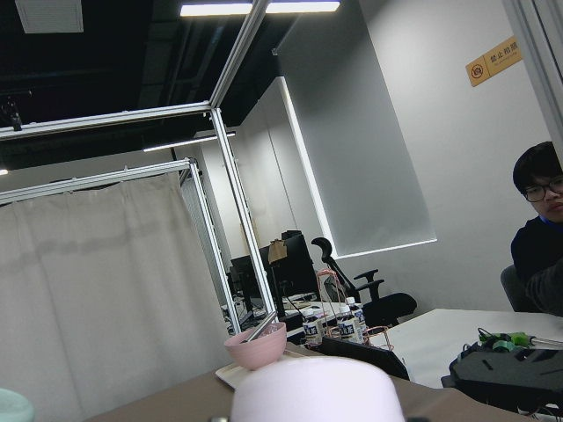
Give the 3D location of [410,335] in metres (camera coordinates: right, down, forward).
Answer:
(0.454, 0.447, 1.445)

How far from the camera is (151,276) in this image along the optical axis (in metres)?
1.923

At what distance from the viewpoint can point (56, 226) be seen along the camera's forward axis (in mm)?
1835

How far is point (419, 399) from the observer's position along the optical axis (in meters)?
0.719

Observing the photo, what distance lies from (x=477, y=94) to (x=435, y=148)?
51.4cm

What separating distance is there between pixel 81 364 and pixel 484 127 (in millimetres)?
2659

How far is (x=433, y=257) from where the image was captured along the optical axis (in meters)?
3.286

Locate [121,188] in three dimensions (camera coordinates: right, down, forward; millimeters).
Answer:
(-780, -103, 1974)

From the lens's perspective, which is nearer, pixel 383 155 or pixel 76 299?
pixel 76 299

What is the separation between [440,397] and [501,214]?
91.19 inches

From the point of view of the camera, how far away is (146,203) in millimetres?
1997

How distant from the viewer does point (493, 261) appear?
2.780 metres

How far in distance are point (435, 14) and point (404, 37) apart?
0.318 m

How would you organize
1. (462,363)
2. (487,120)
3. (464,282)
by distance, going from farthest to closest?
(464,282), (487,120), (462,363)

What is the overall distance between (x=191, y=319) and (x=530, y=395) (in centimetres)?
157.3

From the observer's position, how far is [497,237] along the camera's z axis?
8.943 feet

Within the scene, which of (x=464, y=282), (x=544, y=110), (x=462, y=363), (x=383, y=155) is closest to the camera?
(x=544, y=110)

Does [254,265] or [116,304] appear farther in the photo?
[116,304]

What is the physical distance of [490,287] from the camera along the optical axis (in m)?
2.847

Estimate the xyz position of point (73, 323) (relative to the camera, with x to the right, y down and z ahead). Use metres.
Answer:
(-0.907, 0.493, 1.763)

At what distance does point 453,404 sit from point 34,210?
1837 millimetres

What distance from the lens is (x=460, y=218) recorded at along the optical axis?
9.764 ft
